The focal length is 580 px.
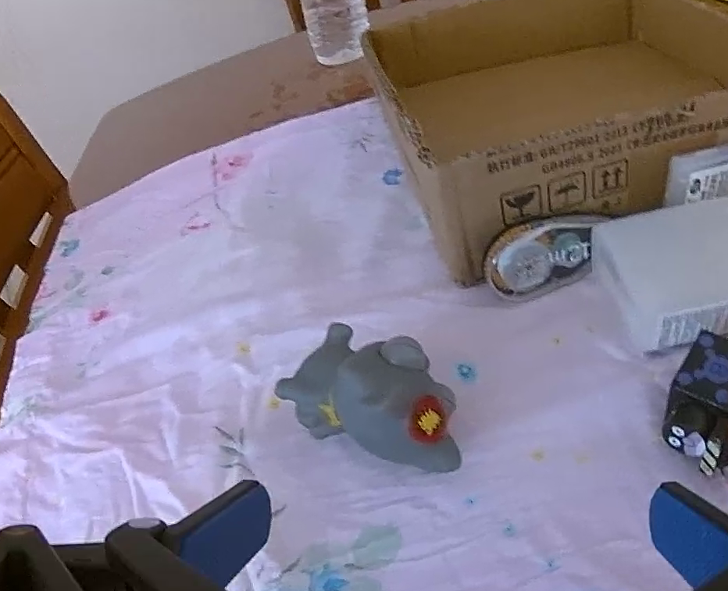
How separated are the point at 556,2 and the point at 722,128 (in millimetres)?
244

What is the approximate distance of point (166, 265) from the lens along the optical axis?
38.4cm

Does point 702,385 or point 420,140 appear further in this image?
point 420,140

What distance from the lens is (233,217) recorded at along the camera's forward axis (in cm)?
40.1

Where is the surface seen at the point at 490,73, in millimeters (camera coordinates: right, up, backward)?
(99, 186, -452)

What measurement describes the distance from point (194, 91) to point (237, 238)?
356 millimetres

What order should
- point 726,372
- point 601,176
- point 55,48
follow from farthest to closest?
point 55,48 > point 601,176 > point 726,372

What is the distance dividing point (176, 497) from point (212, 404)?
52 mm

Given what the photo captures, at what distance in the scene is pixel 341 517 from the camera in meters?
0.224

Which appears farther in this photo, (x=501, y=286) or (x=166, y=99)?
(x=166, y=99)

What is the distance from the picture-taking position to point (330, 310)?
12.08 inches

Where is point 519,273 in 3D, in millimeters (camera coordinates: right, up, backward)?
(73, 11, -270)

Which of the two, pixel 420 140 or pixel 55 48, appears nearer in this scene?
pixel 420 140

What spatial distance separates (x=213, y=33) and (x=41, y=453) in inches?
47.14

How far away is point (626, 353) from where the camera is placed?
24.2cm

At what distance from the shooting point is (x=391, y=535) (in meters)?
0.213

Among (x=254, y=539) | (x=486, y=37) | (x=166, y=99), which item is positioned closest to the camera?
(x=254, y=539)

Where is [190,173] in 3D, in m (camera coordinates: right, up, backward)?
(-0.148, 0.103, -0.469)

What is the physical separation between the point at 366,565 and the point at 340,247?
190 millimetres

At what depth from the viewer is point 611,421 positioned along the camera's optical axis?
221 millimetres

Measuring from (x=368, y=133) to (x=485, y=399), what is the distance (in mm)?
262

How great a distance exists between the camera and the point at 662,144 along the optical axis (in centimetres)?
25.2

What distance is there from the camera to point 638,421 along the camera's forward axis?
0.216 meters
